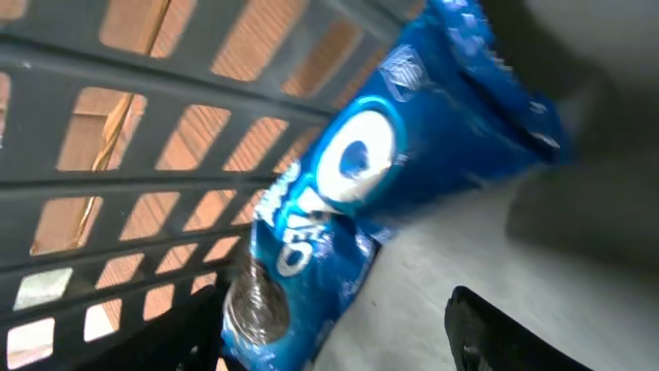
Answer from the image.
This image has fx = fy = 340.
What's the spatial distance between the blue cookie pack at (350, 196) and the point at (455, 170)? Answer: Approx. 3.1 centimeters
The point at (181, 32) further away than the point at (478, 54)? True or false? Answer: False
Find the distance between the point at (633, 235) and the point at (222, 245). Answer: Approx. 15.1 centimeters
